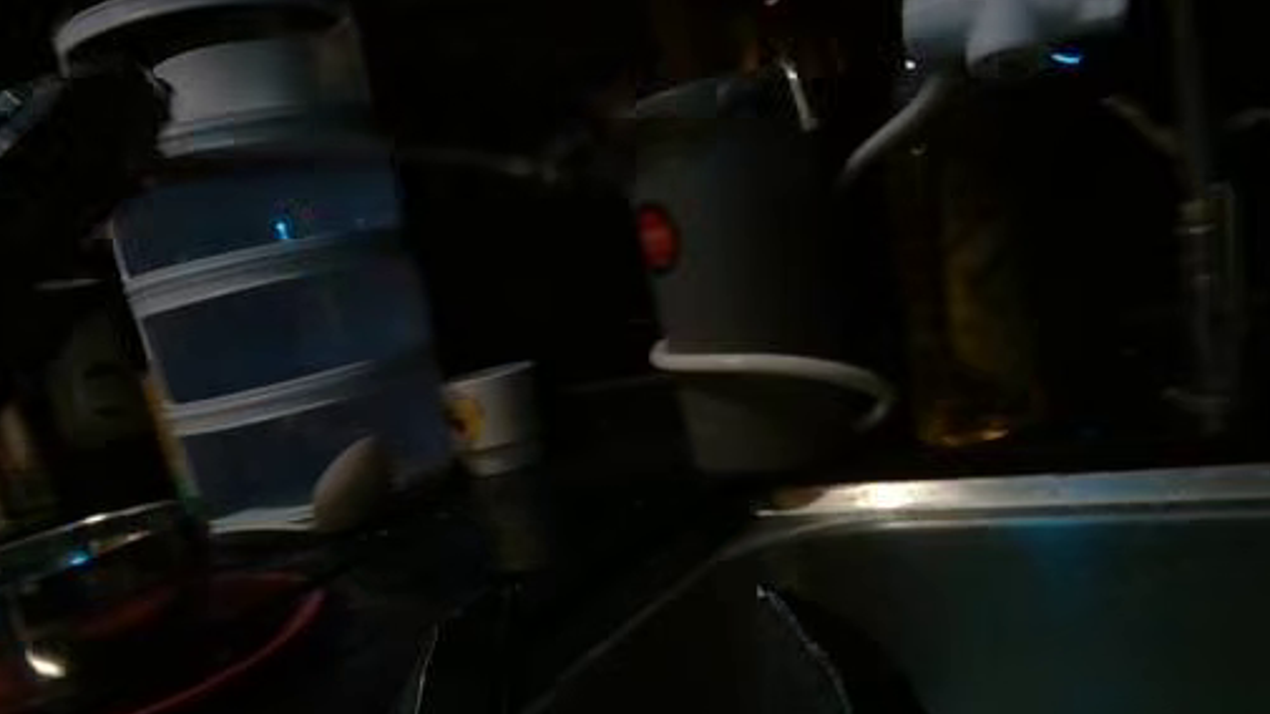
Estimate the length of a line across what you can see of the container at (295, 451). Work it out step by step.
Physical size: about 19.2 cm
Edge pixels: (189, 477), (441, 417)
Size in pixels = sqrt((441 - 189)^2 + (477 - 417)^2) = 259 px
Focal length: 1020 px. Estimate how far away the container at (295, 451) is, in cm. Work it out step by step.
Depth = focal length * physical size / size in pixels = 1020 * 19.2 / 259 = 75.6 cm
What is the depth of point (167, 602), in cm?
44.1
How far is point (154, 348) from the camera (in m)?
0.746
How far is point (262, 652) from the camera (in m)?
0.452
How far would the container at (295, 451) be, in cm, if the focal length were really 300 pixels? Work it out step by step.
Depth = focal length * physical size / size in pixels = 300 * 19.2 / 259 = 22.2 cm
